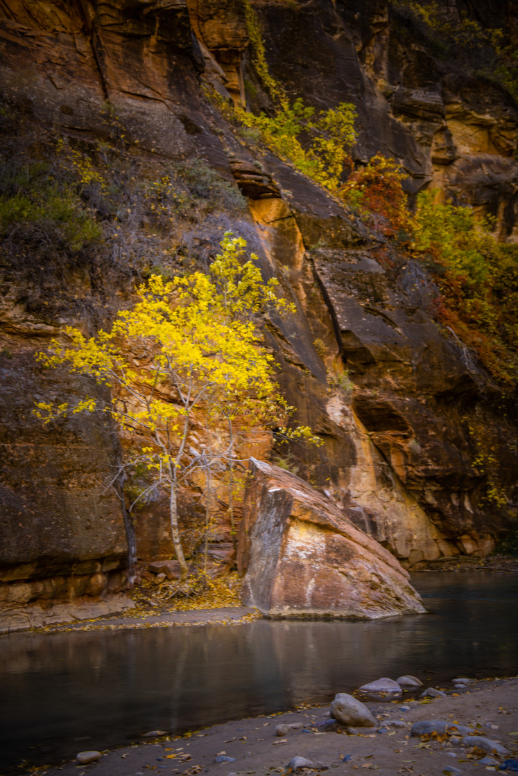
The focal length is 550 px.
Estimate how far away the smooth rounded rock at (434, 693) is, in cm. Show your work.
Edge pixels: (420, 695), (446, 695)
Physical size ≈ 25.5 cm
Size in the image = 446 − 420 = 26 px
Depth = focal length × physical size ÷ size in the image = 550 × 25.5 ÷ 26 = 539.4 cm
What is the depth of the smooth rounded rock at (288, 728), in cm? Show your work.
Edge pixels: (275, 734), (303, 725)
Physical size ≈ 24.5 cm
Size in the image = √((303 − 275)² + (734 − 725)²) = 29 px
Depth = focal length × physical size ÷ size in the image = 550 × 24.5 ÷ 29 = 464.7 cm
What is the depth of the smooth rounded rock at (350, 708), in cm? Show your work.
Edge pixels: (334, 697), (376, 725)
Physical size ≈ 41.7 cm
Size in the image = √((376 − 334)² + (725 − 697)²) = 50 px
Depth = focal length × physical size ÷ size in the image = 550 × 41.7 ÷ 50 = 458.7 cm
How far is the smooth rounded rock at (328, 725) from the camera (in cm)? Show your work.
Edge pixels: (313, 725), (339, 724)
Physical size ≈ 21.8 cm
Size in the image = √((339 − 313)² + (725 − 724)²) = 26 px
Depth = focal length × physical size ÷ size in the image = 550 × 21.8 ÷ 26 = 461.2 cm
